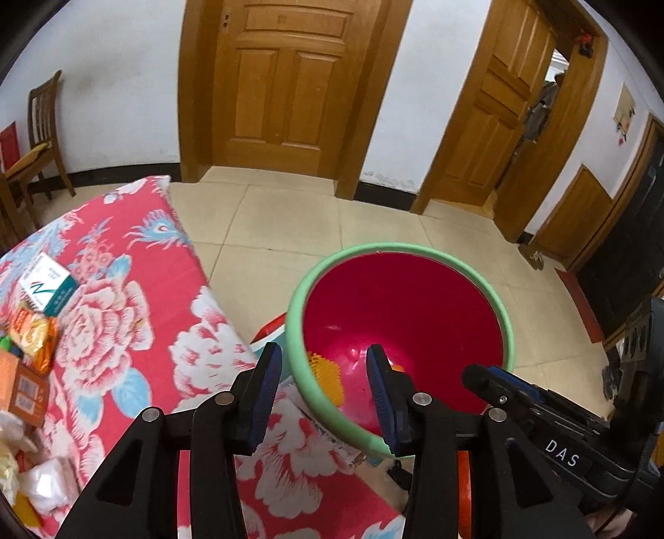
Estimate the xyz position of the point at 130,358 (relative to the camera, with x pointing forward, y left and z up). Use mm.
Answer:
(143, 144, -55)

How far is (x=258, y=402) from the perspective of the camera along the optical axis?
0.077 meters

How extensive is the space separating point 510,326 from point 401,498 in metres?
0.600

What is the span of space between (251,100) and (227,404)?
1479 mm

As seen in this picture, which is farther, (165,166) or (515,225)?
(515,225)

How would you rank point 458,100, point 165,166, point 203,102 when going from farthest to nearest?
point 165,166 → point 203,102 → point 458,100

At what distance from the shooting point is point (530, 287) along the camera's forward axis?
127.0 cm

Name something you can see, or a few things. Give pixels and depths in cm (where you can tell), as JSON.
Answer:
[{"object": "yellow foam net", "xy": [328, 373]}, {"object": "red floral cloth", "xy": [125, 299], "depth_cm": 17.1}]

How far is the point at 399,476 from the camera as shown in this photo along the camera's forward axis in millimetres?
520

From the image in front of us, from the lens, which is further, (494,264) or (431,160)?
(494,264)

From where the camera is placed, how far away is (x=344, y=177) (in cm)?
125.8

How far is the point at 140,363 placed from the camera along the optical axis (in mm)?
143

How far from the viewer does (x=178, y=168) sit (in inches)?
45.34

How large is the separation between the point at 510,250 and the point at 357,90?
1462 millimetres

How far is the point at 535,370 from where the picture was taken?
2.851 feet

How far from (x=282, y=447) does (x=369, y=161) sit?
130.5 centimetres

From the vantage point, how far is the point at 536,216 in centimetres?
134.9

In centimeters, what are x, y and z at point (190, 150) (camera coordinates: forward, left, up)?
(107.5, 71.0, 70.0)
